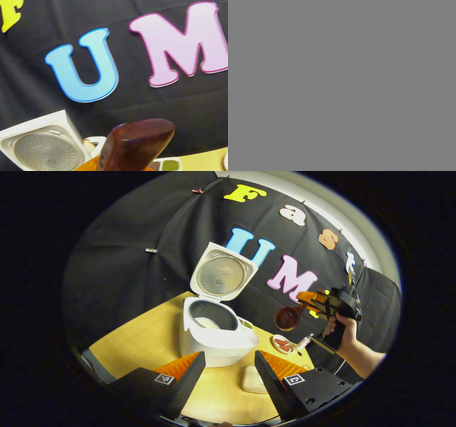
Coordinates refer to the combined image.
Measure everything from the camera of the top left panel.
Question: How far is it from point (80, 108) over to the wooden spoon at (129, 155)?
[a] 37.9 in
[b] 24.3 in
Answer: b

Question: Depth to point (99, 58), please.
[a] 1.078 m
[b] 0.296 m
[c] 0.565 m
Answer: c

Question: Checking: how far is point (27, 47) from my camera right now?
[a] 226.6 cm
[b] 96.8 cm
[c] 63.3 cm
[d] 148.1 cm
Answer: c

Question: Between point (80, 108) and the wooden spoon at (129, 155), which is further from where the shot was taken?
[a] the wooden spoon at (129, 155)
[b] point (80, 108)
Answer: b

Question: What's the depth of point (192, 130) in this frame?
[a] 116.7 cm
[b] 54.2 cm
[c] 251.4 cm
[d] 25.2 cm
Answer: b

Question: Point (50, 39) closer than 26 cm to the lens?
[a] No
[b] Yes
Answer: a

